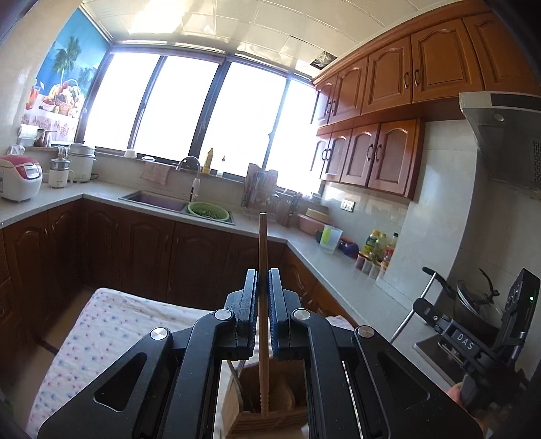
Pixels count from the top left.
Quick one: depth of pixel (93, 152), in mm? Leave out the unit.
1225
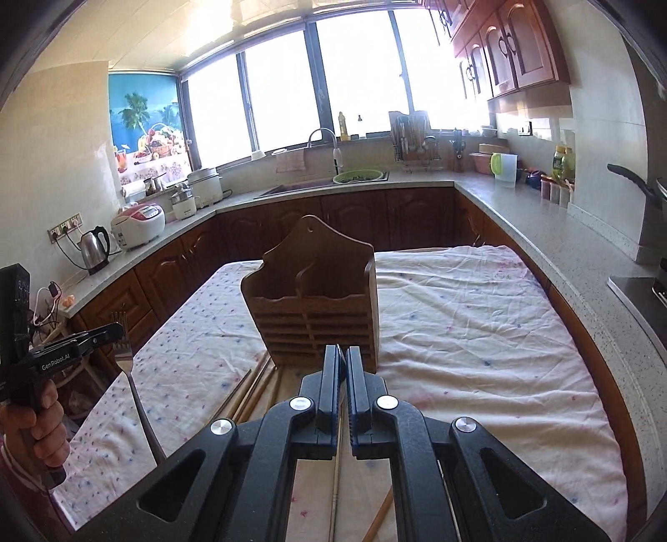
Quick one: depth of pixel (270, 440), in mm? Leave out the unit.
56
